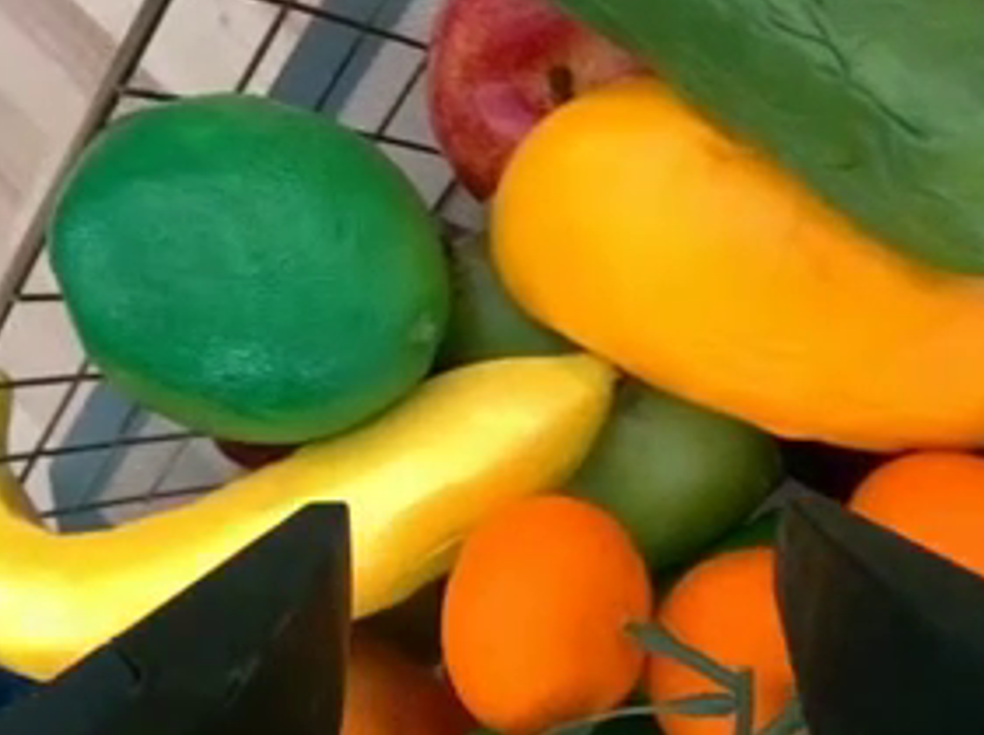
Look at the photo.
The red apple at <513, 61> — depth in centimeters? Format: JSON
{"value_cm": 24.9}
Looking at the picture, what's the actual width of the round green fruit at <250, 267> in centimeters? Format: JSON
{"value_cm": 7.9}
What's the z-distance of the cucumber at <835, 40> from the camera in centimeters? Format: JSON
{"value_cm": 16.0}
